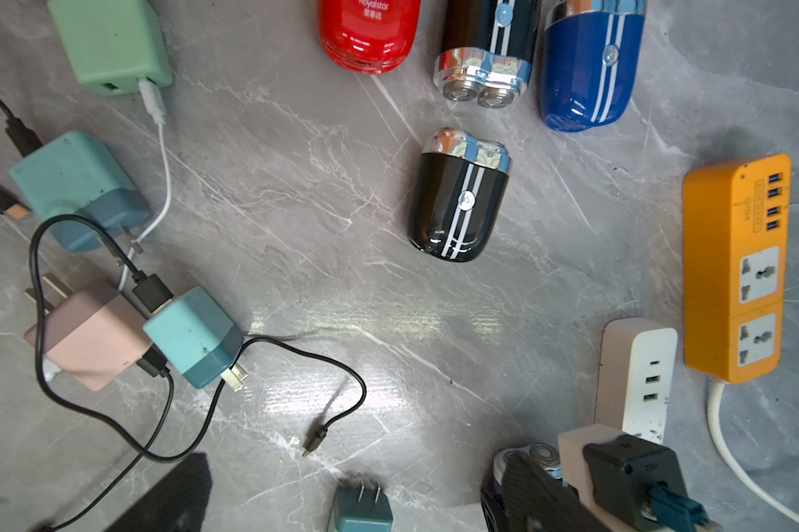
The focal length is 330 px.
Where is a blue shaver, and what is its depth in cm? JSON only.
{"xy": [594, 29], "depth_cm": 18.6}
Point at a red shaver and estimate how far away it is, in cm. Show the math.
Location: (367, 29)
Edge pixels: (320, 37), (414, 37)
Span in the image = 414 - 320 = 94 px
Physical span: about 5.0 cm
Depth = focal length * physical span / span in the image = 330 * 5.0 / 94 = 17.6 cm
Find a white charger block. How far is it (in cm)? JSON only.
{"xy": [639, 344], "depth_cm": 24.0}
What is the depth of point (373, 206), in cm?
21.6
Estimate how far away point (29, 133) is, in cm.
16.8
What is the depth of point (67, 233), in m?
0.167
